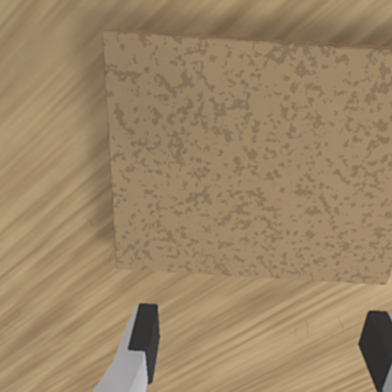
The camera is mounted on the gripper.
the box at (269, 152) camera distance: 198 millimetres
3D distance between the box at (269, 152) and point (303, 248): 67 millimetres
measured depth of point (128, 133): 196 millimetres
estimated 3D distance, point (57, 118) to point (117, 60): 60 millimetres
